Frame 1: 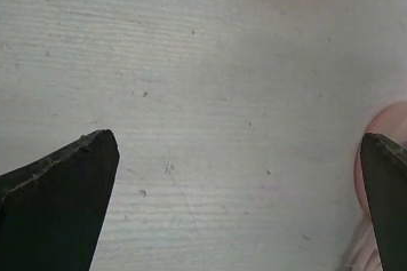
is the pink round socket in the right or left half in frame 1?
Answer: right
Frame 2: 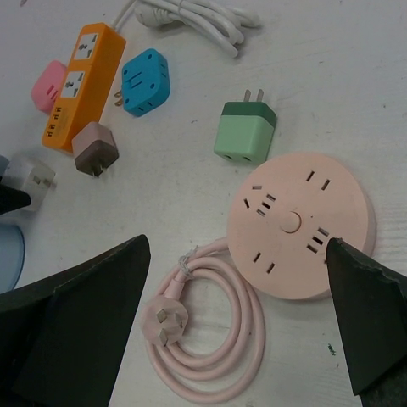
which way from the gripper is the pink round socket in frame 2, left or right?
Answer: right
